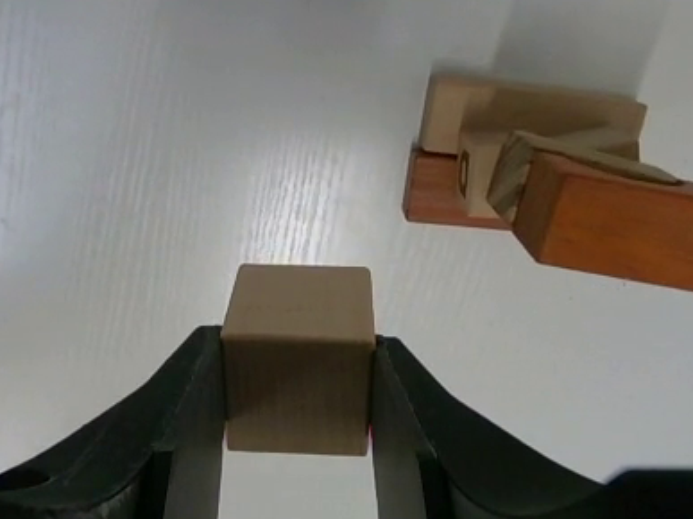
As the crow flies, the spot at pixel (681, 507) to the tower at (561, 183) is 18.9cm.
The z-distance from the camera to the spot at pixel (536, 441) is 37.1cm.
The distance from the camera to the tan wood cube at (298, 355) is 13.4cm.
